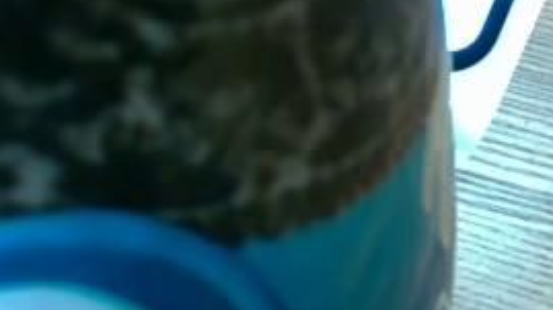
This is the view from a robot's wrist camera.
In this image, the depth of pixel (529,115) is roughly 25.4 cm.
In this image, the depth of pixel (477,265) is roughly 25.1 cm.
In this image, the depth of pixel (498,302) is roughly 24.9 cm.
